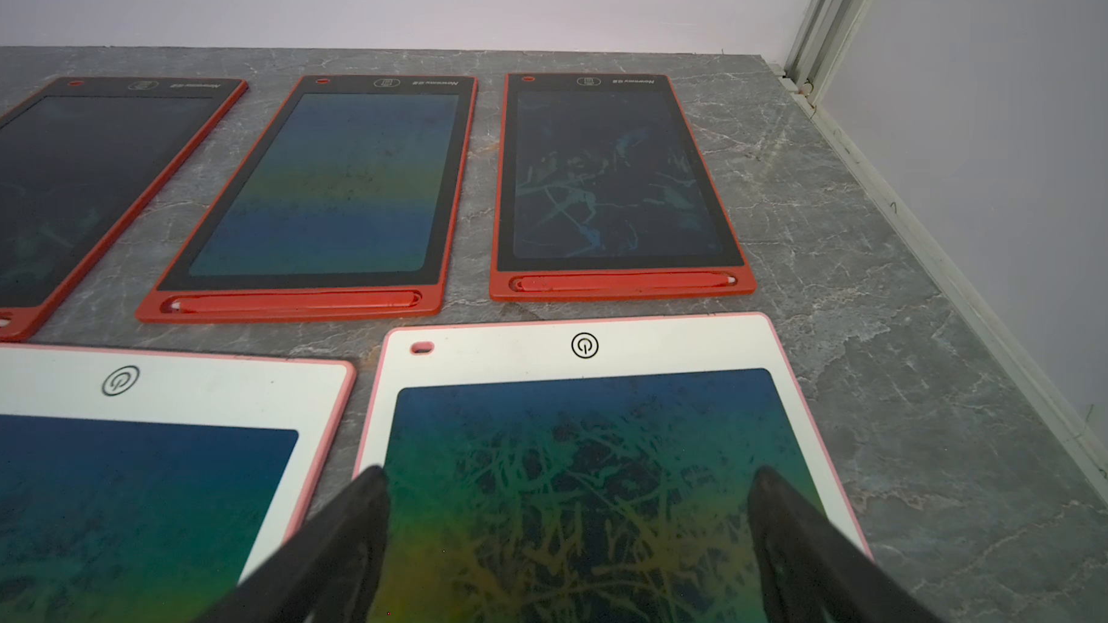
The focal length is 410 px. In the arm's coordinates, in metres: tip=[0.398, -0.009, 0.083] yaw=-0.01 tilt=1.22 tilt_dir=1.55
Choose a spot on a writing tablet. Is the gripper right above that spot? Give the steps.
Writing tablet: at (324, 234)
Spot straight below the gripper: (563, 555)
Error right in the image ≈ -0.139 m
Error up in the image ≈ 0.144 m
Image right, in the arm's axes = (cos(yaw), sin(yaw)) = (cos(-0.01), sin(-0.01)) = (1.000, -0.010)
Image up, in the arm's axes = (-sin(yaw), cos(yaw)) = (0.010, 1.000)
Move = error right · image right + error up · image up = -0.139 · (1.000, -0.010) + 0.144 · (0.010, 1.000) = (-0.138, 0.145) m
Target = tip + move = (0.398, -0.009) + (-0.138, 0.145) = (0.260, 0.136) m
Length of the move = √((-0.138)² + 0.145²) = 0.200 m
Lined up (within 0.02 m)? 0.200 ≥ 0.02, so no
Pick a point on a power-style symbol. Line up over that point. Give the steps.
Power-style symbol: at (582, 345)
Spot straight below the gripper: (563, 555)
Error right in the image ≈ 0.009 m
Error up in the image ≈ 0.078 m
Image right, in the arm's axes = (cos(yaw), sin(yaw)) = (cos(-0.01), sin(-0.01)) = (1.000, -0.010)
Image up, in the arm's axes = (-sin(yaw), cos(yaw)) = (0.010, 1.000)
Move = error right · image right + error up · image up = 0.009 · (1.000, -0.010) + 0.078 · (0.010, 1.000) = (0.010, 0.078) m
Target = tip + move = (0.398, -0.009) + (0.010, 0.078) = (0.408, 0.069) m
Length of the move = √(0.010² + 0.078²) = 0.079 m
Lined up before moving (within 0.02 m)? 0.079 ≥ 0.02, so no
